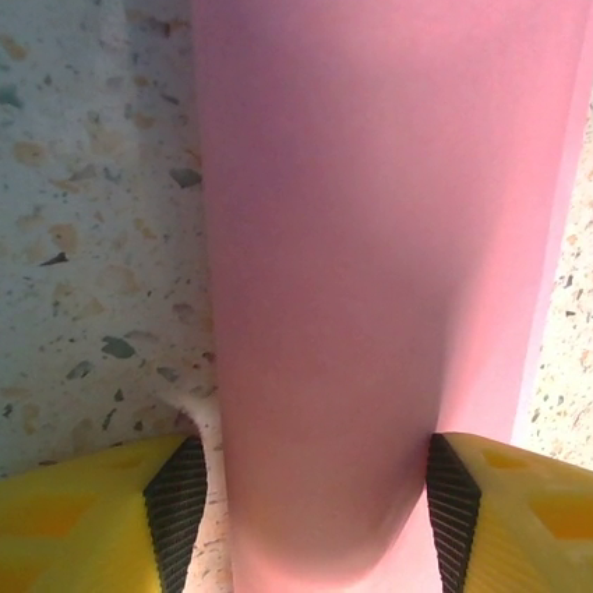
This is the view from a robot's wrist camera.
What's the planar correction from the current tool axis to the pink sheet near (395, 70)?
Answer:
right: 1.1 cm and up: 6.2 cm
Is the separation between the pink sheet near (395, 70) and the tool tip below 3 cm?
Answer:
no
